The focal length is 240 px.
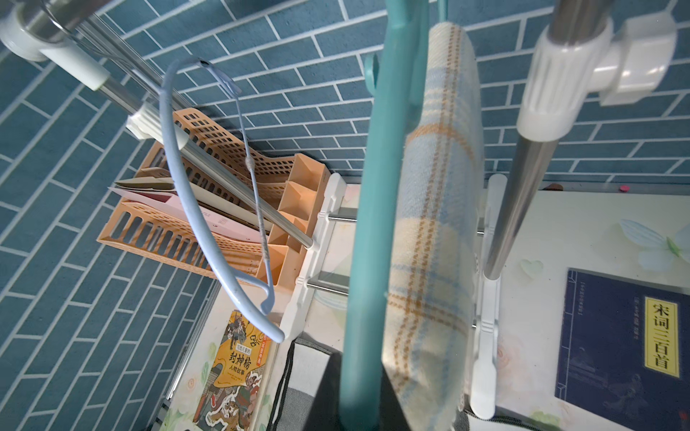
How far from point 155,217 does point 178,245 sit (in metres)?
0.091

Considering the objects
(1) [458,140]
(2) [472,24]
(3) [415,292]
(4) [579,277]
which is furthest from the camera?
(4) [579,277]

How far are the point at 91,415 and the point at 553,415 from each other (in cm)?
88.5

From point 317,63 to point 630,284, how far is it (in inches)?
23.55

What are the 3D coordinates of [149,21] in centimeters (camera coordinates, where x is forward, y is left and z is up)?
(43.5, 35.8, 33.9)

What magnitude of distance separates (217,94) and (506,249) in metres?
0.635

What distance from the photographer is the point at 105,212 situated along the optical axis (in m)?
0.510

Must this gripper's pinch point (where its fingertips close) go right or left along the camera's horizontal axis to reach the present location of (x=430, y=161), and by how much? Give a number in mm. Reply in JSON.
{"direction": "right", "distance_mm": 50}

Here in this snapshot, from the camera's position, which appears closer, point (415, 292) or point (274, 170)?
point (415, 292)

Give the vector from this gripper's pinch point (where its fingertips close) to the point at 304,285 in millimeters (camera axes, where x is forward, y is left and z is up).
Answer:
(443, 97, -78)

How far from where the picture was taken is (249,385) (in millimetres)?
512

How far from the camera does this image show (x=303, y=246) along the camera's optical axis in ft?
1.895

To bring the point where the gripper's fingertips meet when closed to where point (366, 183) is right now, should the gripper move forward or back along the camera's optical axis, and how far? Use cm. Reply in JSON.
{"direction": "back", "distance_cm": 3.2}

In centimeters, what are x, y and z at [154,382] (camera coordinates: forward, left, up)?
(63.2, 50.8, -38.8)

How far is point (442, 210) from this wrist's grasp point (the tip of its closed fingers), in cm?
9.0

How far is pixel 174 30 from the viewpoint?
43.6 centimetres

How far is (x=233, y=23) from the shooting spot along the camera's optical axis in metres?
0.392

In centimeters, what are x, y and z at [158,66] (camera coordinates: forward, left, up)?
(52.6, 41.4, 31.9)

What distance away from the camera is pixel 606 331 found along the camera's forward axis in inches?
14.15

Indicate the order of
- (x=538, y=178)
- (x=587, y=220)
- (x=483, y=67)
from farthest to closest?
(x=587, y=220) > (x=483, y=67) > (x=538, y=178)

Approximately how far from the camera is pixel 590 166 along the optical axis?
1.432 feet

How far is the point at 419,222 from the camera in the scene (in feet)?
0.454

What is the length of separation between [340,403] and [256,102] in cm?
60.0

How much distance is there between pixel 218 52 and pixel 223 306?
550 mm

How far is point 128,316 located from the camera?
565 millimetres

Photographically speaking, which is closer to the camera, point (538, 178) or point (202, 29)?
point (538, 178)
